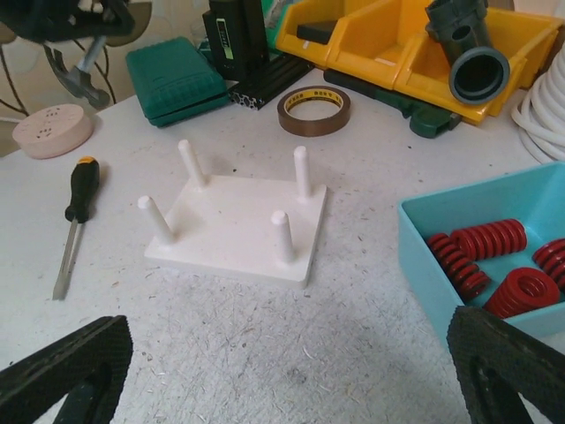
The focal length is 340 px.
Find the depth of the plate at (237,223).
Depth: 34.6 cm.
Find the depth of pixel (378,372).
Depth: 24.7 cm.
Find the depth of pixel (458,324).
Depth: 9.0 cm.
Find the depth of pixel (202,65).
Depth: 51.1 cm.
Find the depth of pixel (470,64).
Depth: 37.2 cm.
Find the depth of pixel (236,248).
Depth: 32.3 cm.
